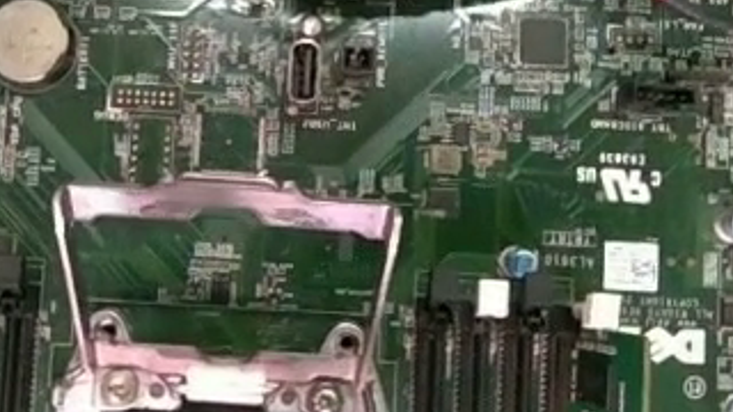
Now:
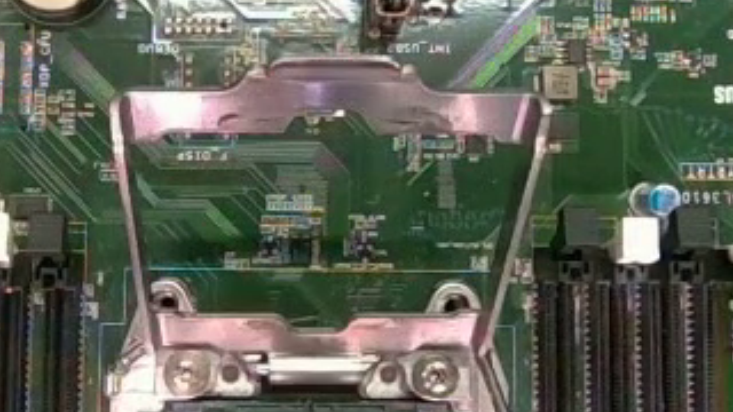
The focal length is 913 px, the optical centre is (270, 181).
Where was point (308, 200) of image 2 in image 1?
[229, 248]
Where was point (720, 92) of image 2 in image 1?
[582, 172]
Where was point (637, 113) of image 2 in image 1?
[511, 187]
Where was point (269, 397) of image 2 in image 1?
[187, 411]
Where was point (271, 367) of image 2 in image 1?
[189, 387]
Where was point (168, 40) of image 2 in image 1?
[119, 108]
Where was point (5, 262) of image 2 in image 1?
out of view
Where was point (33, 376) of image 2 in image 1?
out of view
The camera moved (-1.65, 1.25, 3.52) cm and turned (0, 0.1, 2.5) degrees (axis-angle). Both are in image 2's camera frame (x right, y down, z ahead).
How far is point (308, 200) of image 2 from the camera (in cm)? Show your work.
Match in image 1: (229, 248)
Lens distortion: small
Without the rotation = (229, 248) rotated by (0, -0.1, -2.5) degrees = (230, 250)
Parallax in x = 230 - 308 = -78 px
Pixels from centre = 230 - 270 = -40 px
Depth = (focal length × move right - pixels from centre × move ahead) / parallax = (913 × (-1.65) - (-40) × 3.52) / (-78) = (-1506.45 - (-140.8)) / (-78) = -1365.65 / (-78) = 17.5 cm
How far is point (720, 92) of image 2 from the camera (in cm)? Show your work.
Match in image 1: (582, 172)
Lens distortion: small
Without the rotation = (582, 172) rotated by (0, -0.1, -2.5) degrees = (580, 158)
Parallax in x = 580 - 720 = -140 px
Pixels from centre = 580 - 270 = 310 px
Depth = (focal length × move right - pixels from centre × move ahead) / parallax = (913 × (-1.65) - 310 × 3.52) / (-140) = (-1506.45 - 1091.2) / (-140) = -2597.65 / (-140) = 18.6 cm
